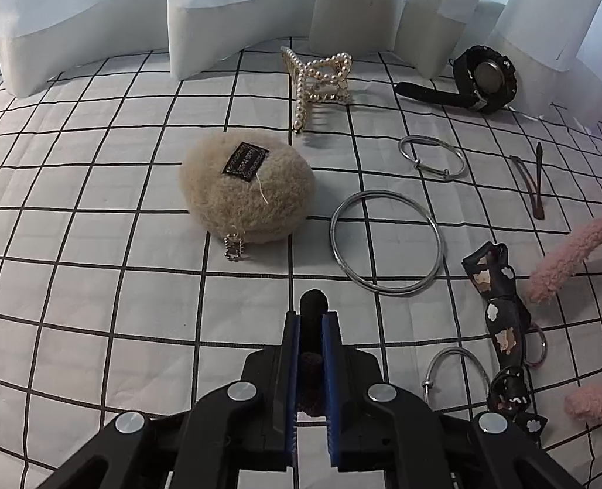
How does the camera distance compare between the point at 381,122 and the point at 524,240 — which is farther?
the point at 381,122

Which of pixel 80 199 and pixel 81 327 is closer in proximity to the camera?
pixel 81 327

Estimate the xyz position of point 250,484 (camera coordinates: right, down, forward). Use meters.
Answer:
(-0.023, 0.109, 0.135)

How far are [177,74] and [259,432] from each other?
0.29 metres

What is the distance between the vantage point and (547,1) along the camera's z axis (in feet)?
0.68

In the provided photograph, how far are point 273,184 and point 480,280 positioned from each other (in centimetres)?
13.1

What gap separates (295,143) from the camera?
0.807ft

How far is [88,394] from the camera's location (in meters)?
0.14

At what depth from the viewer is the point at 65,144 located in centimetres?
22.5

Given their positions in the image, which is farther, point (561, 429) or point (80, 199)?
point (80, 199)

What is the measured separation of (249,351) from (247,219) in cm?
6.5

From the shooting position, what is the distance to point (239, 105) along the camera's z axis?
0.26 m

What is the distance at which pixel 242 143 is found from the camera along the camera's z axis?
185 millimetres

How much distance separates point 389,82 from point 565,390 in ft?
0.95

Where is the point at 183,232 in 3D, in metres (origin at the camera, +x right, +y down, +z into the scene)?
(-0.068, -0.006, 0.199)

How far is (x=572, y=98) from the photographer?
330 millimetres

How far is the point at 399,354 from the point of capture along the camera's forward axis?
0.578 feet

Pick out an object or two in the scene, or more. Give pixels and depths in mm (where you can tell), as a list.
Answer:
- fuzzy beige pouch [247,191]: 171 mm
- large silver bangle [387,243]
- small dark hair clip [313,303]
- bedspread [48,249]: 181 mm
- black watch [475,79]
- smaller bangle [431,156]
